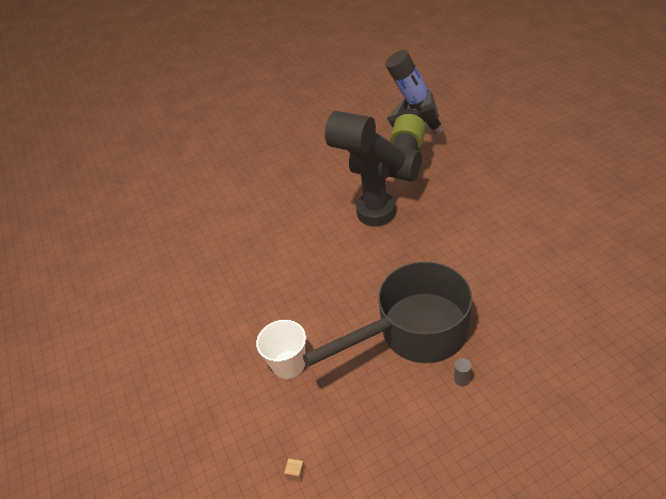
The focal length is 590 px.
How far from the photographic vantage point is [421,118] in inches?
53.20

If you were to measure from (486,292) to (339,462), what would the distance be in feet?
1.467

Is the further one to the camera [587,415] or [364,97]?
[364,97]

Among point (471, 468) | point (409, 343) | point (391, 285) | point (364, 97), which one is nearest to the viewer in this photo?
point (471, 468)

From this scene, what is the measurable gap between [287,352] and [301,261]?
23.9cm

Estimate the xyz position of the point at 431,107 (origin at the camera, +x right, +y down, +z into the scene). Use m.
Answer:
(0.229, -0.330, 1.361)

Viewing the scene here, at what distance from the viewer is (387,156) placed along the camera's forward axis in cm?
121.5

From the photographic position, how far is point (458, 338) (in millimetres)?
1059

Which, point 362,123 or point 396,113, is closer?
point 362,123

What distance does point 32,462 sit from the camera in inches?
41.13

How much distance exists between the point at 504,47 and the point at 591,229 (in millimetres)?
827

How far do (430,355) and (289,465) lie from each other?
31.1cm

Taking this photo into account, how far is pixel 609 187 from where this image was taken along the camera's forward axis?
4.425ft

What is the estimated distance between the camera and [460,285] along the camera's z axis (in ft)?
3.643

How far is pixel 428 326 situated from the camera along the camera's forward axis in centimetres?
113.5

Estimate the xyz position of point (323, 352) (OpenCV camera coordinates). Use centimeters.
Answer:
(-1.5, 17.2, 98.7)

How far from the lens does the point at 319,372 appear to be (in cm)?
109.9
